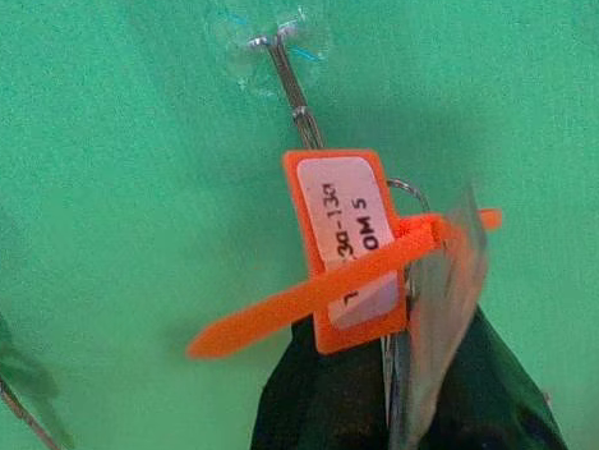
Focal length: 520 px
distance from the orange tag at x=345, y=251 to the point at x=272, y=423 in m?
0.027m

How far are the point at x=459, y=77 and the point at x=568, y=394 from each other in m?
0.112m

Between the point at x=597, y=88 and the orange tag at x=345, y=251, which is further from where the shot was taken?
the point at x=597, y=88

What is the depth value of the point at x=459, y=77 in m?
0.120m

